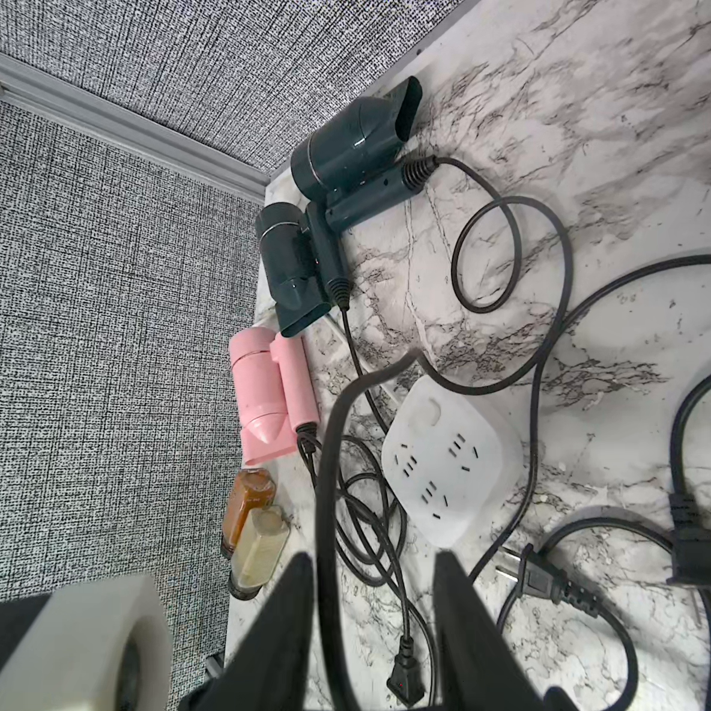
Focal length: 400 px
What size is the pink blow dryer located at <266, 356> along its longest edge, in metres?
0.156 m

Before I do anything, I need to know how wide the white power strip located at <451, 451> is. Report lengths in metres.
0.103 m

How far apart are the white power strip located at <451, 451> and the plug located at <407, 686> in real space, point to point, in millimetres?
179 mm

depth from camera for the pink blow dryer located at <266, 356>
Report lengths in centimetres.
51.1 cm

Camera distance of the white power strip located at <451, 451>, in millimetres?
292 mm

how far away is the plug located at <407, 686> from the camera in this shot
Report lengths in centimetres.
31.2 cm

